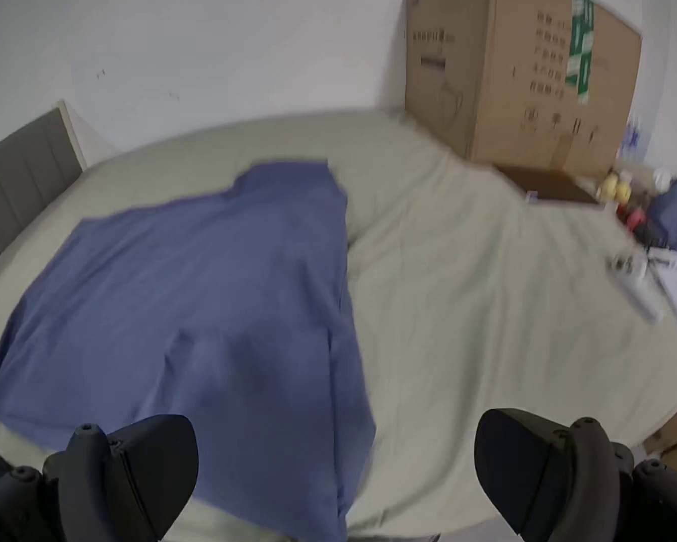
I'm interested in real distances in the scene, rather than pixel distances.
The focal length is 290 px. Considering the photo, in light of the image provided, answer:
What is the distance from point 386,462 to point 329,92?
116.0 centimetres

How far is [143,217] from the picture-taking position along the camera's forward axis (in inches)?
18.88

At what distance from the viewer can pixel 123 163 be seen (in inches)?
31.81

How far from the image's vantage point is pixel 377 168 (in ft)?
1.870

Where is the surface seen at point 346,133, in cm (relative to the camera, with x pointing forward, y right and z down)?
(76.1, 2.2, -39.2)

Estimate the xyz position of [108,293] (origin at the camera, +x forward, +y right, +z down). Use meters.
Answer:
(0.333, -0.338, 0.031)

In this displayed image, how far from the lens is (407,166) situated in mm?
579

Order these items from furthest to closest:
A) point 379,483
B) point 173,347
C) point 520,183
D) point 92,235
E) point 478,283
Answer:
point 520,183 > point 92,235 > point 478,283 > point 173,347 > point 379,483

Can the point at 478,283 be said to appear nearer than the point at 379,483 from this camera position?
No

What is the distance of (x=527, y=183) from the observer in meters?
0.547

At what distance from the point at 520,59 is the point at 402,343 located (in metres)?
0.634

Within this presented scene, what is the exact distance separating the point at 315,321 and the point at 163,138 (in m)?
1.164

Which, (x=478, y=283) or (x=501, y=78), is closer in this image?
(x=478, y=283)

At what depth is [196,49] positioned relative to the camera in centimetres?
77.4

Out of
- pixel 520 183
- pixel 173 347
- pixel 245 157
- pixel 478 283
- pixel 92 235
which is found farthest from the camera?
pixel 245 157

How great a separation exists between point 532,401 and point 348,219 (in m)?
0.343

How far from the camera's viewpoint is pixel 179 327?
0.961ft

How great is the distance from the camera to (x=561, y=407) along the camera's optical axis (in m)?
0.212

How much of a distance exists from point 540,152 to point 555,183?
0.287 ft

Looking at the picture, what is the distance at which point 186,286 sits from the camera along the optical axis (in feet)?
1.107

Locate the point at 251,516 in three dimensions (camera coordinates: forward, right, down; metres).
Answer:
(0.160, -0.067, 0.188)

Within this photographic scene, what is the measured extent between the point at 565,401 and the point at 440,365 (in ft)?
0.490

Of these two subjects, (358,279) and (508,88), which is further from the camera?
(508,88)
